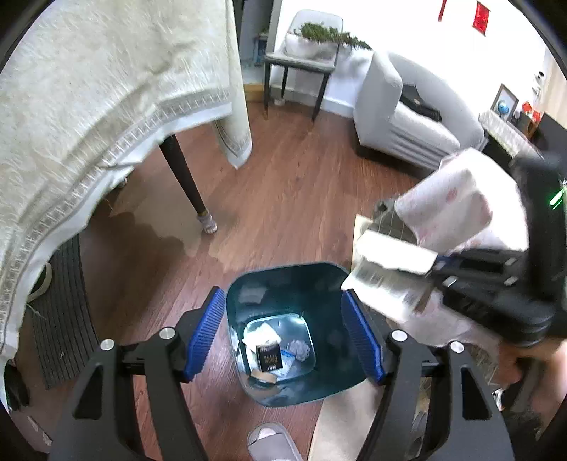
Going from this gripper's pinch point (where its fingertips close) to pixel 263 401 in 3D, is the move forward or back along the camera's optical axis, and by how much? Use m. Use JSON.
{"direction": "forward", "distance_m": 0.113}

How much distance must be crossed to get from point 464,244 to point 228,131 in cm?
46.9

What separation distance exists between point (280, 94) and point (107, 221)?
1477 mm

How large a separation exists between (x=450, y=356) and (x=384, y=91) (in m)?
1.07

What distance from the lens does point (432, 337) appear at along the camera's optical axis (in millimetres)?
229

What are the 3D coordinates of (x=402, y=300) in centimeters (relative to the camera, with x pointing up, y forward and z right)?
(-5.6, 16.1, 10.4)

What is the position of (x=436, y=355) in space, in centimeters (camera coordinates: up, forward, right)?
(-5.1, 6.4, 6.5)

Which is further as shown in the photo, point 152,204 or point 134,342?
point 152,204

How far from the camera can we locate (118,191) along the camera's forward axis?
0.76 metres

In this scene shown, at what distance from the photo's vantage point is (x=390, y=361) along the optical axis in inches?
2.51

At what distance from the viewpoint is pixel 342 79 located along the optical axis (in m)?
1.27

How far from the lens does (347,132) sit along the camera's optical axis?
51.50 inches

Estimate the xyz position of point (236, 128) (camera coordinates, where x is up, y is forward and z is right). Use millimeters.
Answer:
(221, 410, -94)

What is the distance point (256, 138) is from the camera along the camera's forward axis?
1094mm

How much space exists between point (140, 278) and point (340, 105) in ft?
5.53

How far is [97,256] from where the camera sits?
0.58m

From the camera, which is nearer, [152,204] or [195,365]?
[195,365]

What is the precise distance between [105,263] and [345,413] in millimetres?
892

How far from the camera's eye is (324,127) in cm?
129.1

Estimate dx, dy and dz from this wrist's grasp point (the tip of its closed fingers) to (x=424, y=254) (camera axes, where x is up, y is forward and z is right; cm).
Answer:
(1.9, 1.7, 11.5)

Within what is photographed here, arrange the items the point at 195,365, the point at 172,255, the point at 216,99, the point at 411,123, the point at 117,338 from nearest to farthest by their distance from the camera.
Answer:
the point at 195,365
the point at 216,99
the point at 117,338
the point at 172,255
the point at 411,123

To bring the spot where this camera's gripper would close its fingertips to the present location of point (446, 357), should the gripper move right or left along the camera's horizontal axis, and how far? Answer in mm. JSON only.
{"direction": "right", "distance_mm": 65}

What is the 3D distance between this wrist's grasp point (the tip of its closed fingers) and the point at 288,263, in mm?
562

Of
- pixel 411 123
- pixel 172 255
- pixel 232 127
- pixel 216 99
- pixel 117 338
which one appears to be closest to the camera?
pixel 216 99

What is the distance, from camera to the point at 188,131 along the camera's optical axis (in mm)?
1085

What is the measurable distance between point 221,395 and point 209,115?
62.7 cm

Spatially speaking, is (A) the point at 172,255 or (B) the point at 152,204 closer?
(A) the point at 172,255
